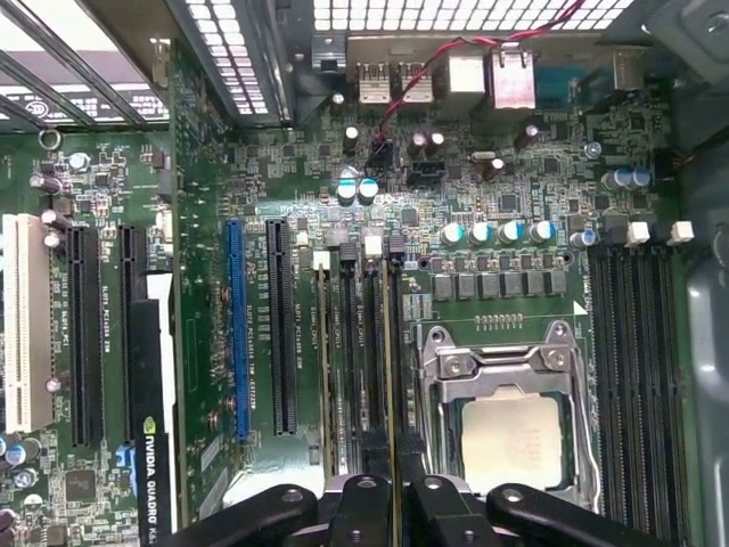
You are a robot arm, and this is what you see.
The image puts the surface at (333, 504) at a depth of 11cm.
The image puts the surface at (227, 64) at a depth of 15cm.
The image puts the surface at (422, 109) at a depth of 19cm.
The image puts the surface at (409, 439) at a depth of 15cm.
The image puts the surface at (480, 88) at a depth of 18cm.
